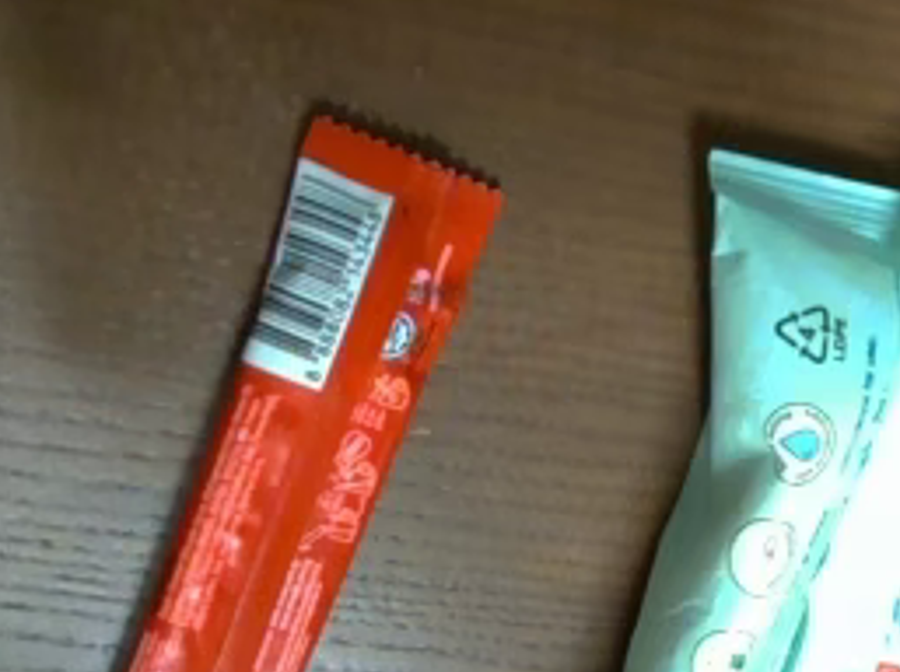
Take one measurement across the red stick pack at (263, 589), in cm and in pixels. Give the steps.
Physical span ~ 2.7 cm
Edge pixels: (174, 556), (328, 614)
Span in the image = sqrt((328 - 174)**2 + (614 - 556)**2) = 165 px
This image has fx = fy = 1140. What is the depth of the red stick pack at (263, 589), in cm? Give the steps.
Distance from the camera = focal length * physical span / span in the image = 1140 * 2.7 / 165 = 18.7 cm
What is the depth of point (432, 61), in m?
0.184
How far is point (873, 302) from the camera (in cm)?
18.1
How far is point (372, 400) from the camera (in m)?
0.183
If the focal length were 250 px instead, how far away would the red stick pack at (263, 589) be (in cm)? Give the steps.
Distance from the camera = focal length * physical span / span in the image = 250 * 2.7 / 165 = 4.1 cm
